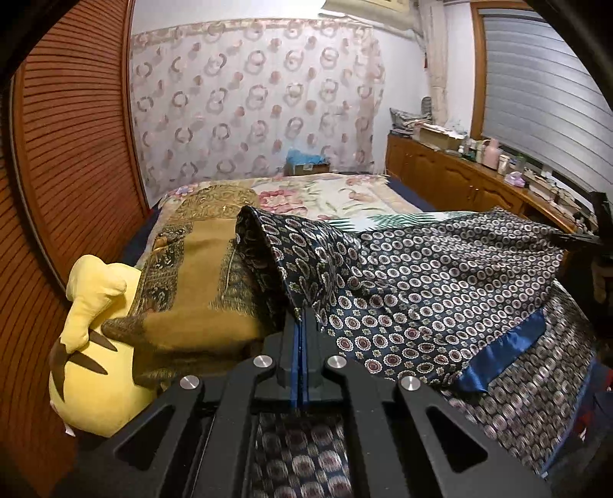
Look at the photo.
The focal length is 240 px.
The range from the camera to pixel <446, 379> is 142 millimetres.
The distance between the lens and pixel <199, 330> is 160 millimetres.
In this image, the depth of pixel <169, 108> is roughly 1401 millimetres.
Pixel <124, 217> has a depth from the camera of 781 millimetres.
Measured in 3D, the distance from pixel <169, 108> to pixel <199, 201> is 1788 millimetres.
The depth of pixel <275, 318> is 175 millimetres.
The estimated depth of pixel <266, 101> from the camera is 1598 millimetres.
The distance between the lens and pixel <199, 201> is 333 millimetres.
